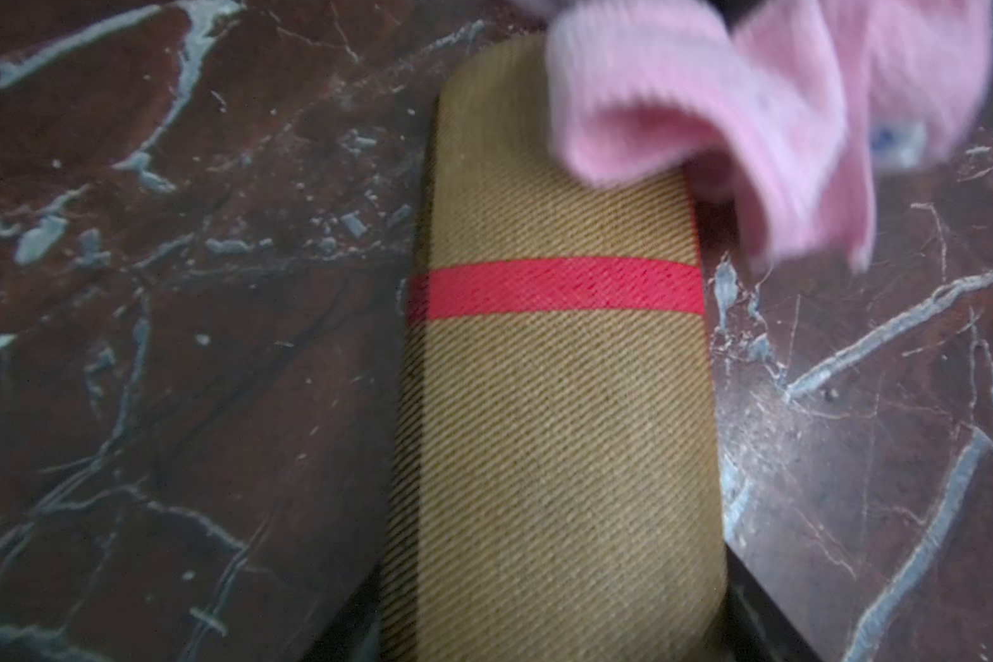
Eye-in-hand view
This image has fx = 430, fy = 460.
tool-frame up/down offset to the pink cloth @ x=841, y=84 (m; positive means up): 0.09
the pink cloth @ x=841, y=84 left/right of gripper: right
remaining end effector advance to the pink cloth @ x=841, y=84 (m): 0.03
